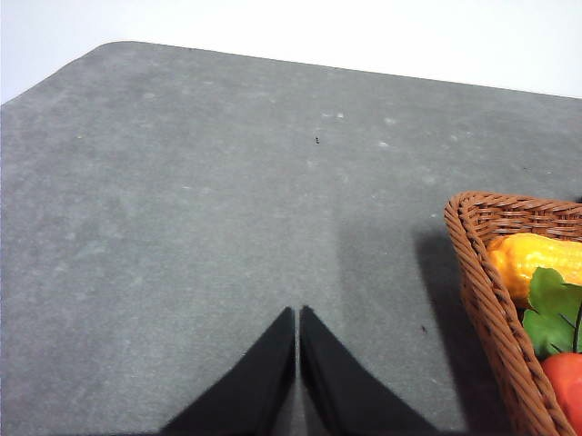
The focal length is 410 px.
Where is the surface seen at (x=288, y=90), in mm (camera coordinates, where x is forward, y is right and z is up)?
(603, -21, 186)

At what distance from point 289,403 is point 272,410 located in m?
0.162

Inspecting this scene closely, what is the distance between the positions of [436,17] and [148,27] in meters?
0.470

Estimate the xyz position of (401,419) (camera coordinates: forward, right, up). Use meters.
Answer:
(0.071, 0.017, -0.035)

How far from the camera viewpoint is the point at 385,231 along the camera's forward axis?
35.7cm

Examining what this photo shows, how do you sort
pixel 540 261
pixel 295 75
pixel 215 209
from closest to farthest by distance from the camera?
pixel 540 261 < pixel 215 209 < pixel 295 75

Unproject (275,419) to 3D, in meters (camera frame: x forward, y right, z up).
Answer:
(0.080, -0.005, -0.039)

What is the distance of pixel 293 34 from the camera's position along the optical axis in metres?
0.689

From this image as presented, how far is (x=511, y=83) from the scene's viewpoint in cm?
72.5

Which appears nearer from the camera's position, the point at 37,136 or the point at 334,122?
the point at 37,136

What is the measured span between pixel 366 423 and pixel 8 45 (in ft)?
2.834

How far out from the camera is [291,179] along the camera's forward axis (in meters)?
0.406

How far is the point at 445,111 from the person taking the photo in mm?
607

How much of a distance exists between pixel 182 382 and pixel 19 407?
0.078m

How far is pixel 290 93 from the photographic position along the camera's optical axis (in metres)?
0.594

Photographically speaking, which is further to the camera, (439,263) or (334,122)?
(334,122)

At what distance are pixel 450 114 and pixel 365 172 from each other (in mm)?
242

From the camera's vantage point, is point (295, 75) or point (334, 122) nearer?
point (334, 122)

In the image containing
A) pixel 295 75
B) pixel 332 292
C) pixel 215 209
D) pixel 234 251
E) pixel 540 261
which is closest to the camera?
pixel 540 261

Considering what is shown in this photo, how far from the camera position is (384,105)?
0.596 meters

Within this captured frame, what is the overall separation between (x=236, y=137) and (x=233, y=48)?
31.5 centimetres

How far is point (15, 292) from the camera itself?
258 millimetres

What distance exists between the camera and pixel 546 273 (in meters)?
0.220
